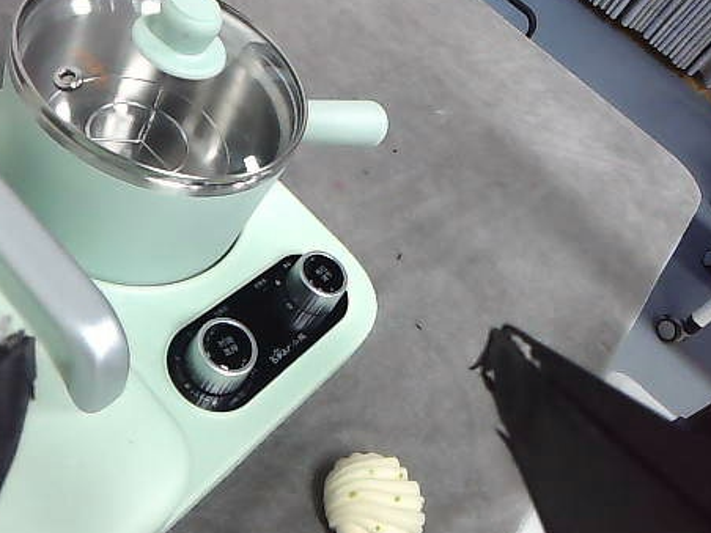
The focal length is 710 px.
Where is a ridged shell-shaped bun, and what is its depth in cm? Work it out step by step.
Pixel: (375, 516)
Opposite edges: (324, 504), (422, 504)
Apparent span = 422 − 324 = 98 px
Physical span ≈ 5.3 cm
Distance from the camera = focal length × physical span / apparent span = 710 × 5.3 / 98 = 38.4 cm
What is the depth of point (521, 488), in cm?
46.4
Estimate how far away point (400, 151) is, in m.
0.658
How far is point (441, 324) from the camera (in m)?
0.532
